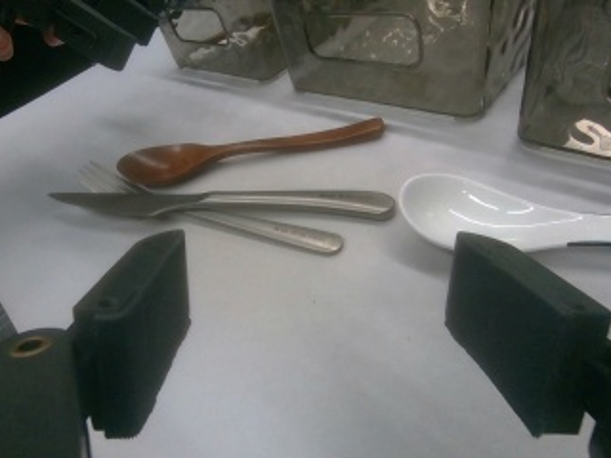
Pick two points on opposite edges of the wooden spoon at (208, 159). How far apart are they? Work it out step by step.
Actual size: about 17.4 cm
Edge pixels: (117, 171), (377, 138)
Size in the image = sqrt((377 - 117)^2 + (171 - 138)^2) = 262 px
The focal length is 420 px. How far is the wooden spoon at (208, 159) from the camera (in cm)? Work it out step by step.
Distance from the camera = focal length * actual size / size in the image = 420 * 17.4 / 262 = 27.9 cm
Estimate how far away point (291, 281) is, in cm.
20.0
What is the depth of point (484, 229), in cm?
18.0
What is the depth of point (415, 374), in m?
0.15
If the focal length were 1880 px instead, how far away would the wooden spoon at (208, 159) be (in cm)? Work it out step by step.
Distance from the camera = focal length * actual size / size in the image = 1880 * 17.4 / 262 = 124.9 cm
